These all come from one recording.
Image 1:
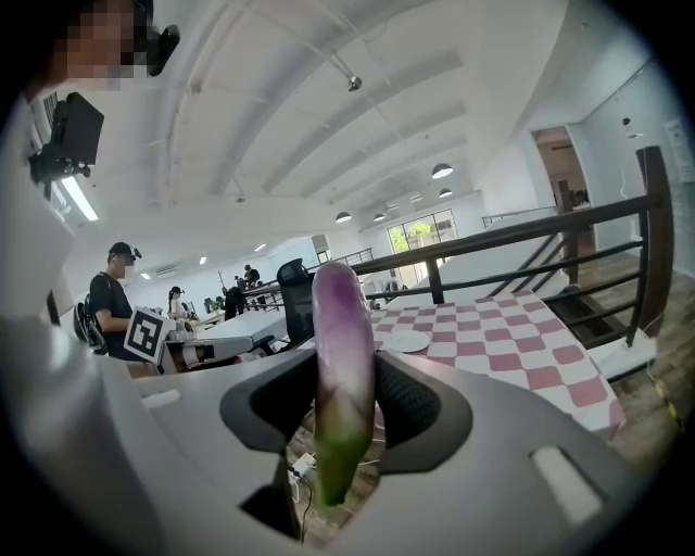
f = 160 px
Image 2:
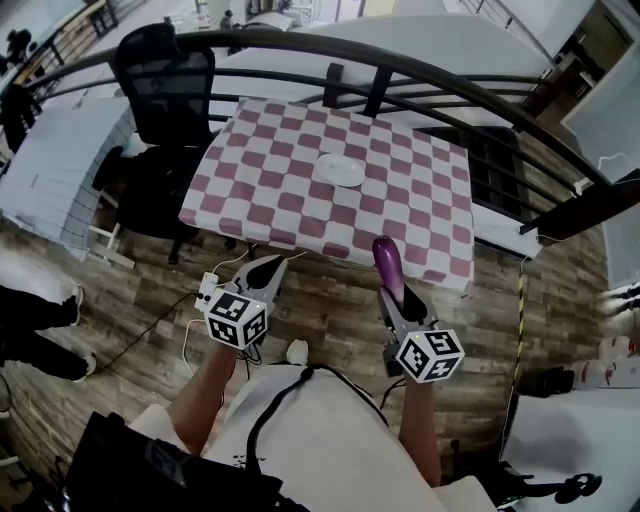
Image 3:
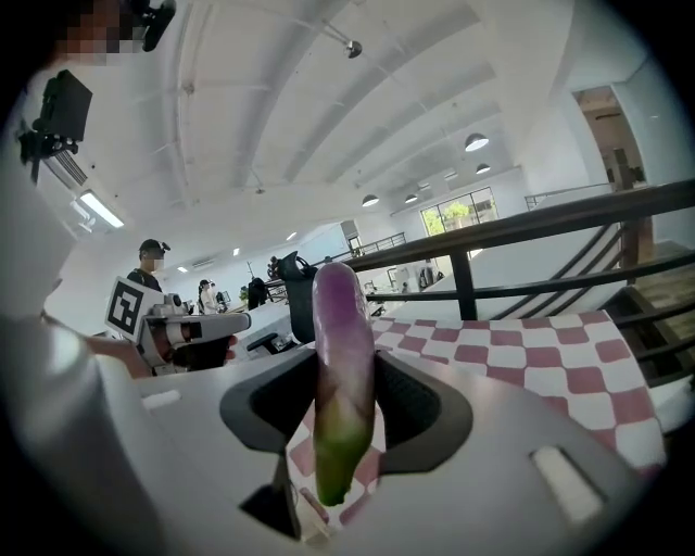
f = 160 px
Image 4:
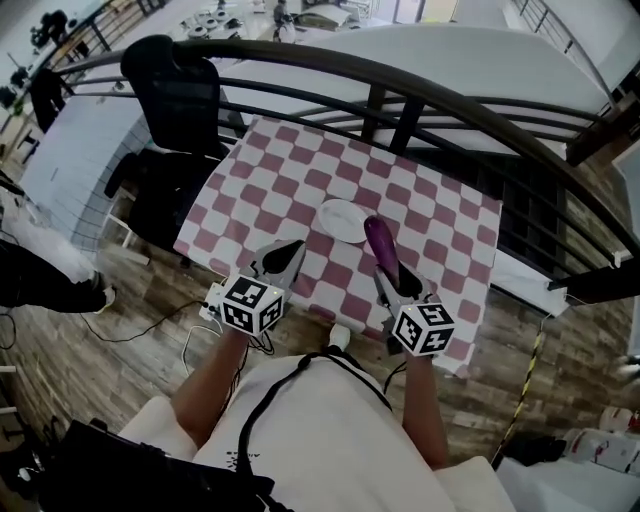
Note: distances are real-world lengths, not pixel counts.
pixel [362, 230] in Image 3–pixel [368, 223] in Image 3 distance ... 0.43m
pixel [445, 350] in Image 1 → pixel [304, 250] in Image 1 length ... 5.86m
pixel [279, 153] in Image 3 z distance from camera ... 3.18m
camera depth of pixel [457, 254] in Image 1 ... 0.74m
